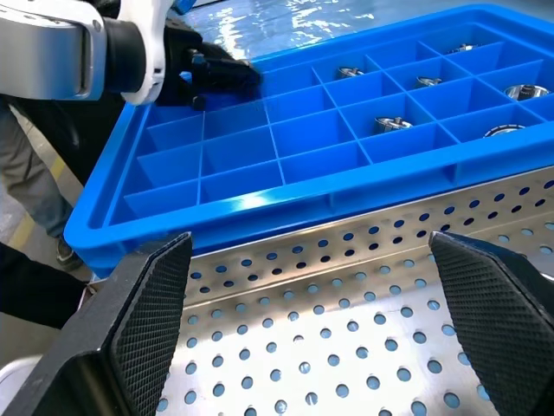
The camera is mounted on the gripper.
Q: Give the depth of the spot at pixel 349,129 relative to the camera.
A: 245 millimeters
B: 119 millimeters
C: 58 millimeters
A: A
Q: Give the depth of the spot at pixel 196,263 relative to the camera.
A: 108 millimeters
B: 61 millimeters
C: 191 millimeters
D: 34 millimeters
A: C
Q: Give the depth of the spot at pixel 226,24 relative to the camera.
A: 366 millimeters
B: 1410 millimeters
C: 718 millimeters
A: C
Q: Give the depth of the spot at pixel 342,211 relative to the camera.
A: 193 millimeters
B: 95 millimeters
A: A
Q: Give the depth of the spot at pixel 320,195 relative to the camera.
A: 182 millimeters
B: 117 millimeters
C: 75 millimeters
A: A
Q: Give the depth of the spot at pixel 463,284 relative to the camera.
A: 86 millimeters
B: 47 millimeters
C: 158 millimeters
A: A
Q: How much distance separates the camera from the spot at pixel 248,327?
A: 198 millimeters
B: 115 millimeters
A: A
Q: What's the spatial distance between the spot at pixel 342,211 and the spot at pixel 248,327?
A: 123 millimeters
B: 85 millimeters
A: B
